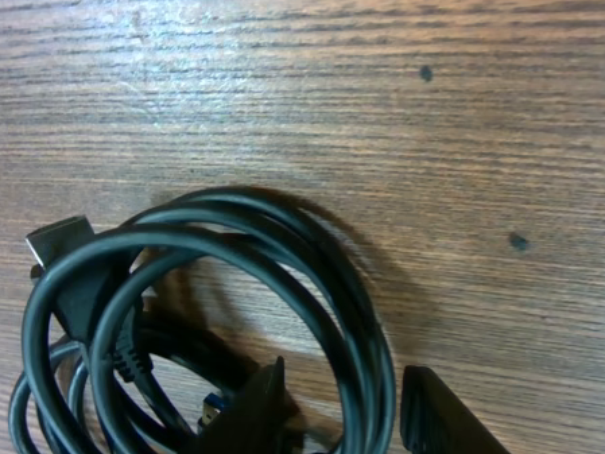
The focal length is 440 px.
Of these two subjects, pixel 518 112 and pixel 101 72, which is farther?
pixel 101 72

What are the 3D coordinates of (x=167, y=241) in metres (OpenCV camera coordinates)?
(-0.031, 0.003, 0.104)

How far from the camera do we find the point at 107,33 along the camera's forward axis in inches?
4.66

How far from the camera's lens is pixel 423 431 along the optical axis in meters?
0.080

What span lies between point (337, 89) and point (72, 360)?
14.2cm

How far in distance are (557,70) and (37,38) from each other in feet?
0.437

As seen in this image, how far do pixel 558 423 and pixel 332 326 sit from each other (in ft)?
0.238

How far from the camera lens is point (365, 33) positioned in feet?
0.313

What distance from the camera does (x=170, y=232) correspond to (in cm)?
10.4

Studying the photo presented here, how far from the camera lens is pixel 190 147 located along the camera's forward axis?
4.83 inches

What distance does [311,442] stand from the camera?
0.150m

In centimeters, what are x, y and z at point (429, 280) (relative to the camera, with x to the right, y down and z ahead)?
(3.4, 1.4, 11.2)

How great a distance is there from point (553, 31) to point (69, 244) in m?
0.122

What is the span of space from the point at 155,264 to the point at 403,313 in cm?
6.7

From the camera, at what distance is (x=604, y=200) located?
9.0 cm

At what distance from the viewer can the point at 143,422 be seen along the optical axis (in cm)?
13.5

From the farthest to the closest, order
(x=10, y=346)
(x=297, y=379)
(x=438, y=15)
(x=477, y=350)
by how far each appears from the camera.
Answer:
(x=10, y=346)
(x=297, y=379)
(x=477, y=350)
(x=438, y=15)

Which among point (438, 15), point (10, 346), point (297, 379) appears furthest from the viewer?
point (10, 346)

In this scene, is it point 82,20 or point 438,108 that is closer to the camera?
point 438,108

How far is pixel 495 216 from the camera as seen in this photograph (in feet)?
0.329

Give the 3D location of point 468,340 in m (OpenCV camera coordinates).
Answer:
(0.045, 0.031, 0.115)

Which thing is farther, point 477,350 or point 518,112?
point 477,350
